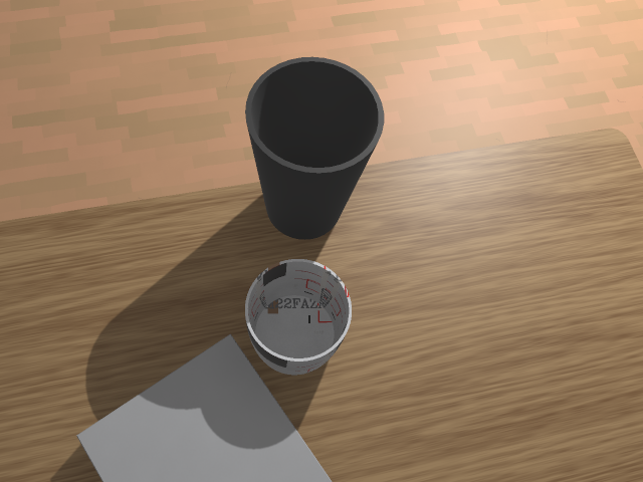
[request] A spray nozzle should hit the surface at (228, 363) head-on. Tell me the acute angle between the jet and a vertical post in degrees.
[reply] 0
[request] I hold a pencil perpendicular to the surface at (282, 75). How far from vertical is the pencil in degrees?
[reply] 84
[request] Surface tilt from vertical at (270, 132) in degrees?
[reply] 6
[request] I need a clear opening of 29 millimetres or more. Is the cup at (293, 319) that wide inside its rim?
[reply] Yes.
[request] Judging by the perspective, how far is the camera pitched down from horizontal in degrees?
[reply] 66
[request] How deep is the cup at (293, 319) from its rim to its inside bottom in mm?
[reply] 49
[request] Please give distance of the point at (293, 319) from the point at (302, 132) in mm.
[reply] 117
